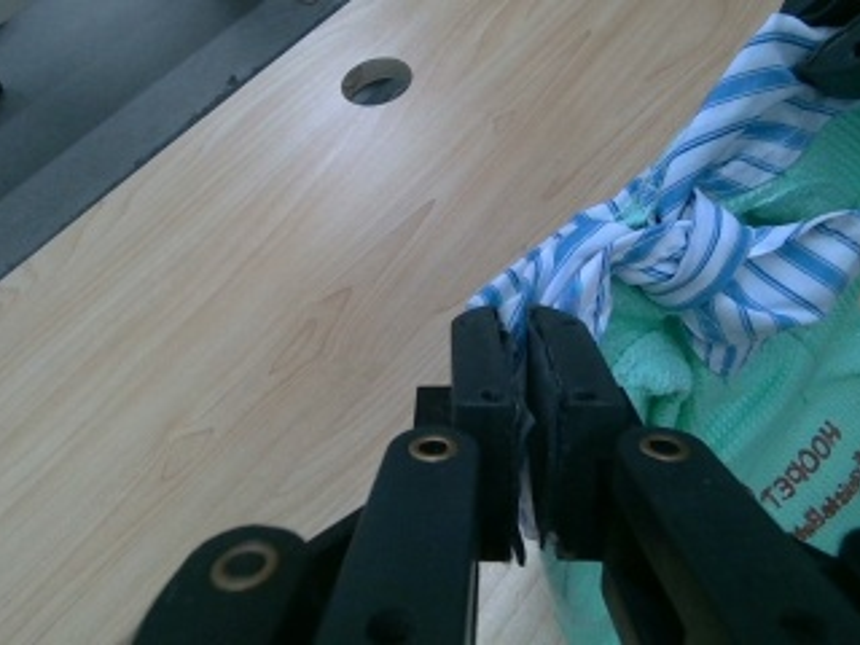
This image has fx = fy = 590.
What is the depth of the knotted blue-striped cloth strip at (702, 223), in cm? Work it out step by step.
True size ≈ 4.2 cm
Edges: (650, 168), (797, 325)
Apparent size = √((797 − 650)² + (325 − 168)²) = 215 px
Depth = focal length × true size / apparent size = 590 × 4.2 / 215 = 11.5 cm
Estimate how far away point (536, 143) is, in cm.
34.7
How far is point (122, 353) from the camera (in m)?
0.313
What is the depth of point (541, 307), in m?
0.097
